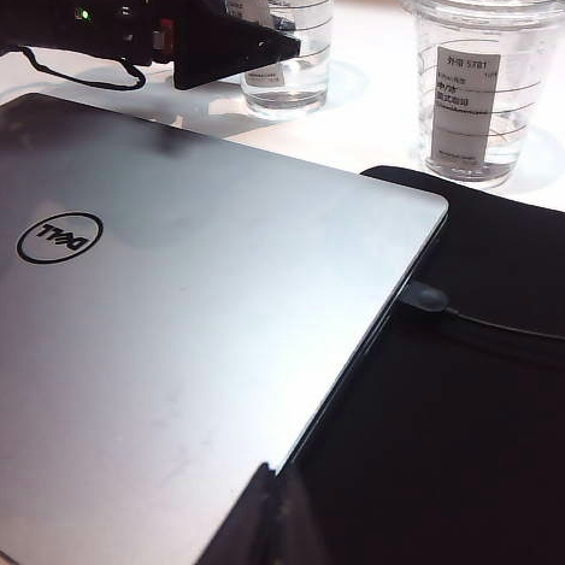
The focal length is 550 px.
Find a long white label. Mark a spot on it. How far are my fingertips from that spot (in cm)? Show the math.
Where the fingertips would meet: pixel (280, 487), depth: about 9.6 cm
Long white label: pixel (465, 83), depth: about 28.2 cm
Forward = object depth - fingertip depth = 28.2 - 9.6 = 18.6 cm
Right of the fingertips: about 7.7 cm
Down from the fingertips: about -13.5 cm
Straight-line distance = sqrt(forward^2 + right^2 + down^2) = sqrt(18.6^2 + 7.7^2 + (-13.5)^2) = 24.2 cm
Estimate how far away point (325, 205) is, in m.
0.282
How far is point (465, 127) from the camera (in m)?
0.299
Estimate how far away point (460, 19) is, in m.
0.260
